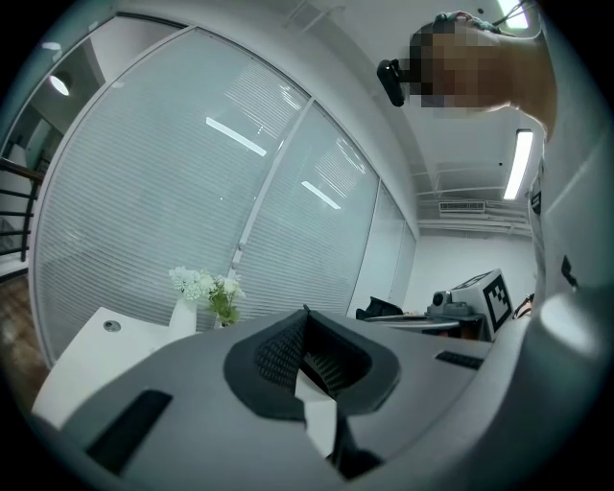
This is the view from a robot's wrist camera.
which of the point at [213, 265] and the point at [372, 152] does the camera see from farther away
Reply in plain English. From the camera's viewpoint, the farther of the point at [213, 265] and the point at [372, 152] is the point at [372, 152].
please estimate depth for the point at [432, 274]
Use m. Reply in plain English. Seen from the camera, the point at [432, 274] lies at a depth of 2.28 m.
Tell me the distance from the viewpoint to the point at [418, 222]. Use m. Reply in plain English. The distance between the camera and the point at [418, 222] comes out to 2.62 m.
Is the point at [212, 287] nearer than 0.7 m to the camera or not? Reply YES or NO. YES
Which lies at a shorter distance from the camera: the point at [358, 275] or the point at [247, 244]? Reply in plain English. Of the point at [358, 275] and the point at [247, 244], nearest the camera position is the point at [247, 244].
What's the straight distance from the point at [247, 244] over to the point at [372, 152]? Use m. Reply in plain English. The Euclidean distance from the point at [247, 244] to the point at [372, 152] measures 1.55 m.
